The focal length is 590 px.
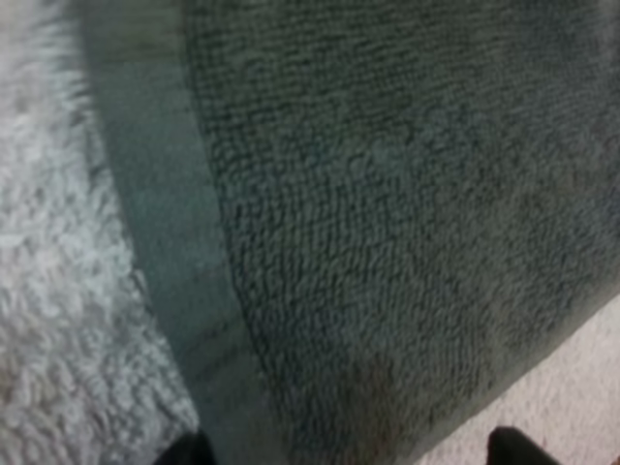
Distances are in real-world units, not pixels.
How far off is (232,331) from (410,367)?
4.2cm

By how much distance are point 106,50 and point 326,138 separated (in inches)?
1.48

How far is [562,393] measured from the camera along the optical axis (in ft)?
0.619

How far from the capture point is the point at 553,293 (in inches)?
5.80

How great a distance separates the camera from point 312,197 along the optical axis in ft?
0.328

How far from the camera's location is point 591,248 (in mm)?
157

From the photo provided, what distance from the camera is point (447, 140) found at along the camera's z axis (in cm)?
12.2

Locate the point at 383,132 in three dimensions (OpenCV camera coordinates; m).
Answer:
(0.011, -0.021, 0.110)

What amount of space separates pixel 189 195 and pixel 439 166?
5.5 centimetres

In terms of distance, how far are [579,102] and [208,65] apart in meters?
0.107

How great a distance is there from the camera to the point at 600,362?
8.03 inches

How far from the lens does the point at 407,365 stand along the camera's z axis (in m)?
0.118

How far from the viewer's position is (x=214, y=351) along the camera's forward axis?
0.300 ft

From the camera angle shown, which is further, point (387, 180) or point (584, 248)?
point (584, 248)

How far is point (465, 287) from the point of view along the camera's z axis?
5.01 inches

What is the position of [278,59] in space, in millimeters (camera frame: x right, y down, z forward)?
(-7, -29, 95)

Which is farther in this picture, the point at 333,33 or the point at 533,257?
the point at 533,257

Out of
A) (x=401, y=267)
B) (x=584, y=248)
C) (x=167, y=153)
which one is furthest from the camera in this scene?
(x=584, y=248)

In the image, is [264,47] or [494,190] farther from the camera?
[494,190]

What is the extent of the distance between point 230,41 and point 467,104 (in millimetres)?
57

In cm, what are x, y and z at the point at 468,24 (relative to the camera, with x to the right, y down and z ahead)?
(3.0, -4.6, 12.4)

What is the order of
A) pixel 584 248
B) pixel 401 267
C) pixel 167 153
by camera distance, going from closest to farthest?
pixel 167 153
pixel 401 267
pixel 584 248
